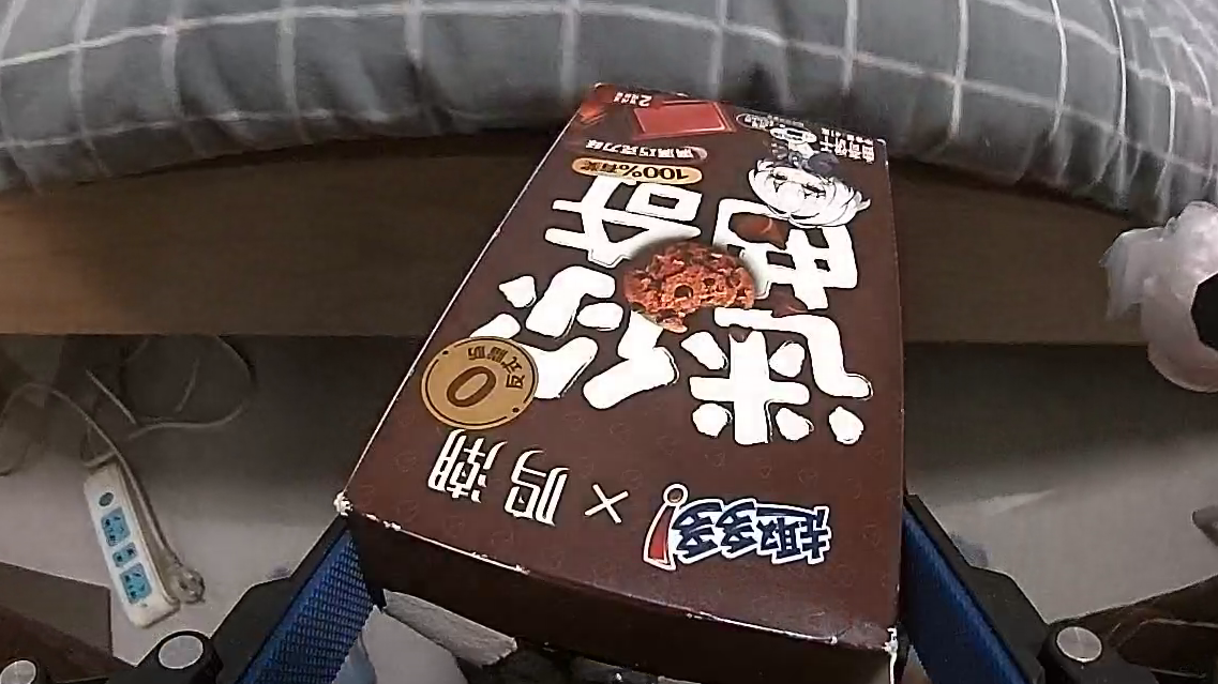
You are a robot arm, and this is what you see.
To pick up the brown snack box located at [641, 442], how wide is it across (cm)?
Something like 8.9 cm.

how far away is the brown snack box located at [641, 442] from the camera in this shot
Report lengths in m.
Maybe 0.107 m.

